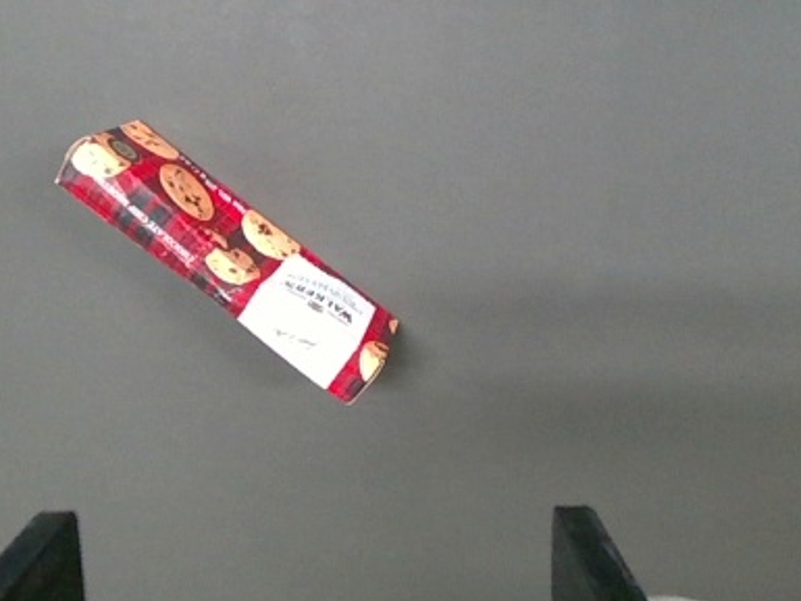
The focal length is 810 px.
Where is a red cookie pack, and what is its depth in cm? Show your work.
Location: (125, 171)
Endpoints: (83, 139), (379, 368)
Apparent size = √((379 - 83)² + (368 - 139)²) = 374 px
Actual size ≈ 24.4 cm
Distance from the camera = focal length · actual size / apparent size = 810 · 24.4 / 374 = 52.8 cm
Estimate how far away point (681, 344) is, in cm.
58.4
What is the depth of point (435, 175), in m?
0.557
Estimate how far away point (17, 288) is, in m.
0.573
